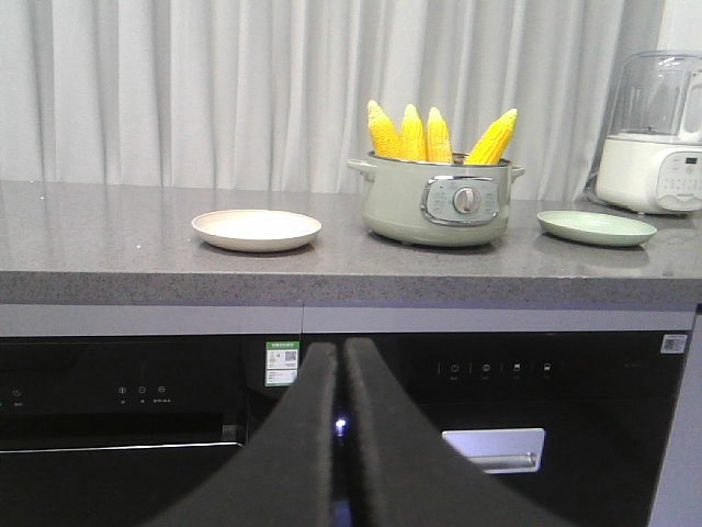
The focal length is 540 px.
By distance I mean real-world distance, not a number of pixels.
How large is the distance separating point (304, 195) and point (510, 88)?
1.796 feet

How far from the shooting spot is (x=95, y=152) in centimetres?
122.9

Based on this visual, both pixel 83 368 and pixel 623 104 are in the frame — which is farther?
pixel 623 104

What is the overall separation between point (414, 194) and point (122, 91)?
0.743 metres

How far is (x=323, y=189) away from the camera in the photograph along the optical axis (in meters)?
1.313

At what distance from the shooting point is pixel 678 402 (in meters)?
0.843

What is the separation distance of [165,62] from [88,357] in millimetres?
743

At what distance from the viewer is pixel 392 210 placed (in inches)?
32.55

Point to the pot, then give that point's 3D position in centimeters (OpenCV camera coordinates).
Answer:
(395, 210), at (8.5, -4.7, 82.2)

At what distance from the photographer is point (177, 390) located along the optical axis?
0.728 meters

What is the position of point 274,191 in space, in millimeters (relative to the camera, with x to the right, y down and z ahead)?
(-152, -117, 1279)

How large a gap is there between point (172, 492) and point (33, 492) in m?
0.176

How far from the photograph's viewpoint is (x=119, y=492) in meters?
0.757

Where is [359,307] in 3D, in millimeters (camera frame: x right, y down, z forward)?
(27, 90, 734)

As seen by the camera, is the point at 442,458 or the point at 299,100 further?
the point at 299,100

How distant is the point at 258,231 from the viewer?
890mm

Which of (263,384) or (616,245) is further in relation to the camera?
(616,245)

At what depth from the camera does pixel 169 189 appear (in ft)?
3.615
